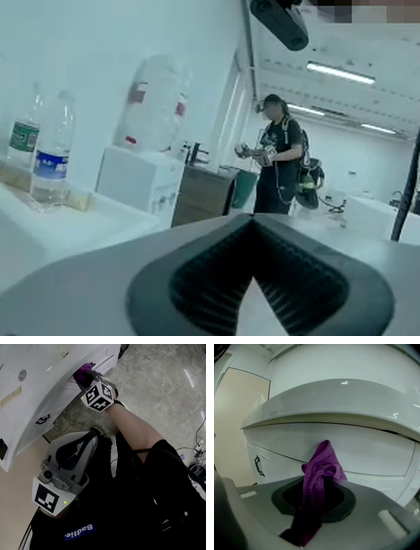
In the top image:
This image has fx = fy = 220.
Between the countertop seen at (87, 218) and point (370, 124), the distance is 5.32 m.
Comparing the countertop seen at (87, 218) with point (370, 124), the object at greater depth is point (370, 124).
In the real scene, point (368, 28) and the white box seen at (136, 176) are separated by 3.00 m, point to point.
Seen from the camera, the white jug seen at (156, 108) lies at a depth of 0.97 m.
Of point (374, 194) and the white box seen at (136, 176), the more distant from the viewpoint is point (374, 194).
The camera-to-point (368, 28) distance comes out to 1.88 m.
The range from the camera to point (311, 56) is 3.09 m.
